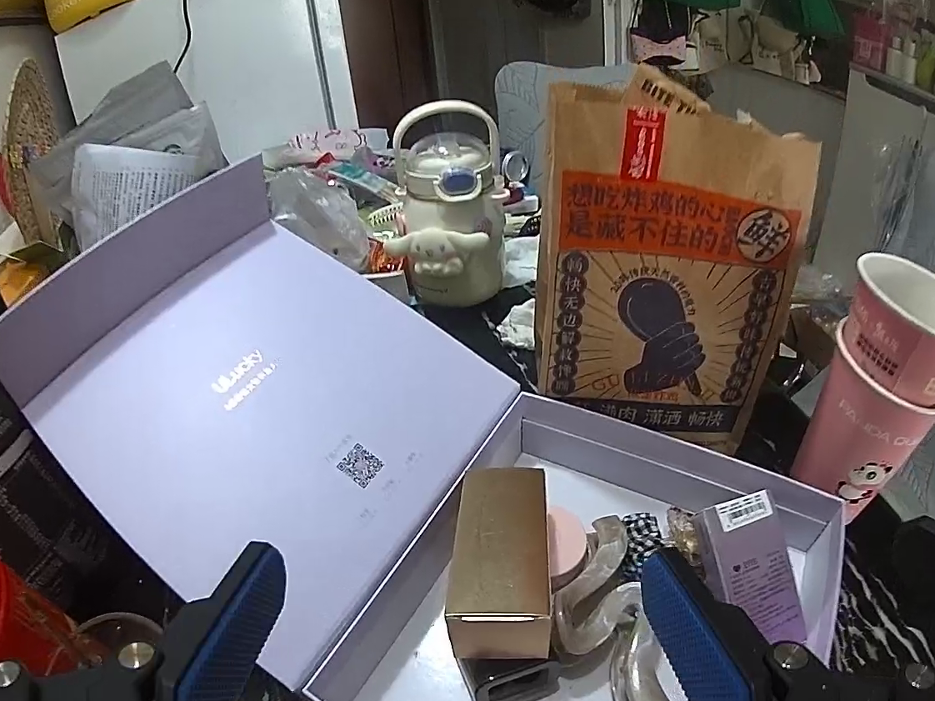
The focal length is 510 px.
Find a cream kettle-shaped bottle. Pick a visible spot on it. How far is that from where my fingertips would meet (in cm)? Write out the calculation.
Where the fingertips would meet: at (457, 542), depth ≈ 13.1 cm
Cream kettle-shaped bottle: at (449, 173), depth ≈ 39.4 cm
Forward = object depth - fingertip depth = 39.4 - 13.1 = 26.3 cm
Right of the fingertips ≈ -0.7 cm
Down from the fingertips ≈ -23.0 cm
Total distance = √(forward² + right² + down²) = √(26.3² + (-0.7)² + (-23.0)²) = 34.9 cm
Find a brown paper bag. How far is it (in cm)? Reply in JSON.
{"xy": [676, 212], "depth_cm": 23.2}
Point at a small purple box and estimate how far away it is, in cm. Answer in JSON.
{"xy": [745, 553], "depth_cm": 22.4}
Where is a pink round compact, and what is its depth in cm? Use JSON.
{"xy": [565, 528], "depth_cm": 28.6}
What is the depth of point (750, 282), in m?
0.25
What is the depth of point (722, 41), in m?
1.45
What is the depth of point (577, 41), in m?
1.66
